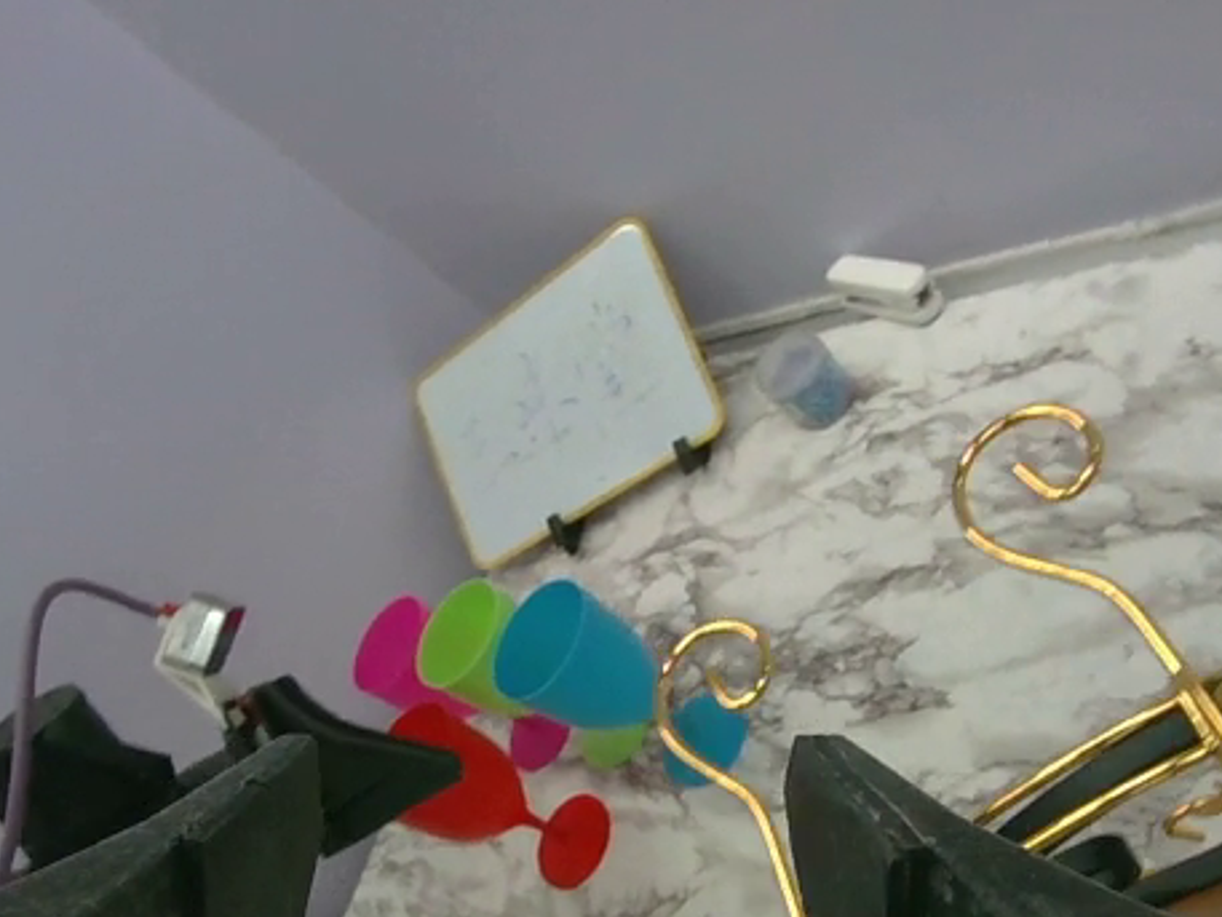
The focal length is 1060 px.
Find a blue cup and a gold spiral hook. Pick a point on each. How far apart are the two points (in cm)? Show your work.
Blue cup: pixel (573, 659), depth: about 62.9 cm
Gold spiral hook: pixel (739, 704), depth: about 71.5 cm
Offset across the image: about 11.5 cm
Depth offset = 71.5 - 62.9 = 8.6 cm
Straight-line distance = sqrt(offset across the image^2 + depth offset^2) = sqrt(11.5^2 + 8.6^2) = 14.4 cm
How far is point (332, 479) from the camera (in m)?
1.004
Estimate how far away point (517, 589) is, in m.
1.014
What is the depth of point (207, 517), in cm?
92.6
